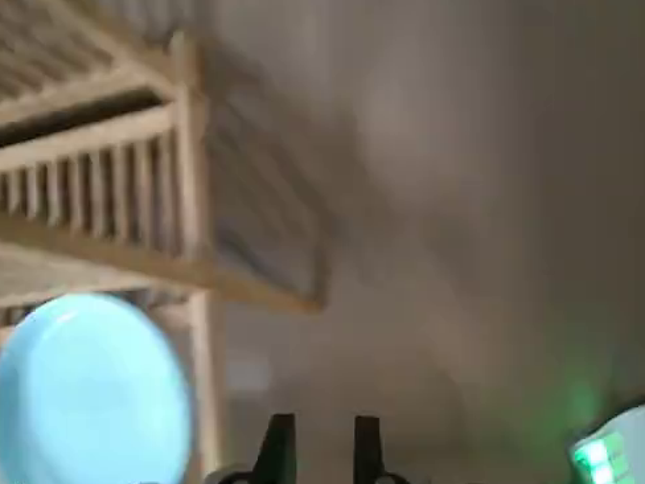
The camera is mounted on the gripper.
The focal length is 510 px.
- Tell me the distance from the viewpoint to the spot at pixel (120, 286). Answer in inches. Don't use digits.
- Fifteen inches
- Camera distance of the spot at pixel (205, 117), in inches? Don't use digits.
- Sixteen inches
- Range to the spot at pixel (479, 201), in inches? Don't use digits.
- Seventeen inches
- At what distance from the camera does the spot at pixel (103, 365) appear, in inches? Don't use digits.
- Fifteen inches
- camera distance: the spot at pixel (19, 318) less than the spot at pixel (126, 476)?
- No
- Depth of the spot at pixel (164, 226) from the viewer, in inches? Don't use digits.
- Sixteen inches
